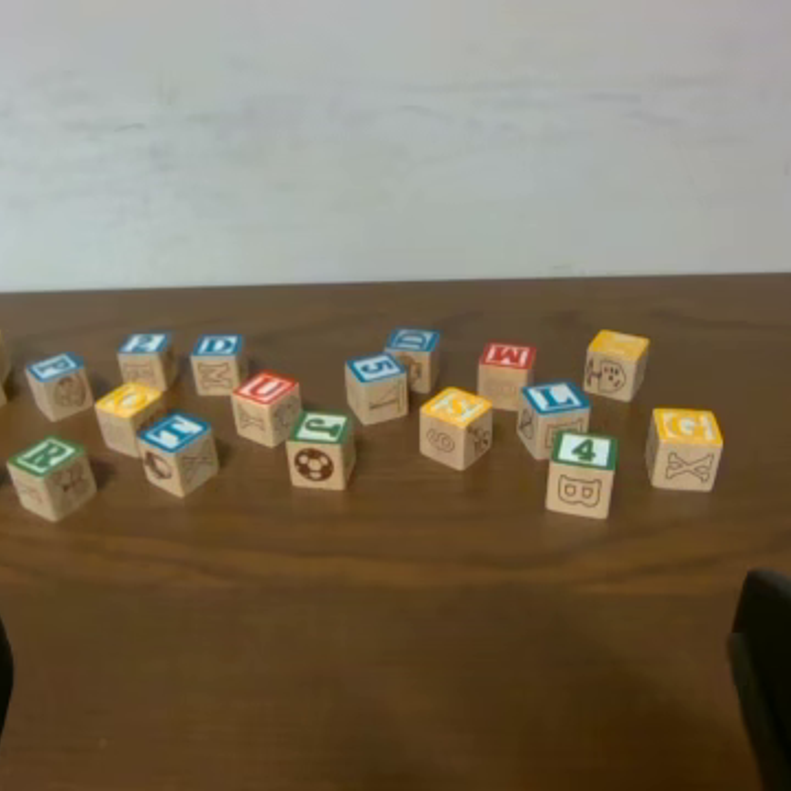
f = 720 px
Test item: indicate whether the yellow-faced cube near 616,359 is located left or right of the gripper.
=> right
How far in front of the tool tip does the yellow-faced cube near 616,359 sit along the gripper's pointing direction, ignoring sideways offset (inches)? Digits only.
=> 12.9
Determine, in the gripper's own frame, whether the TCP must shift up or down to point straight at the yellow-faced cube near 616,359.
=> down
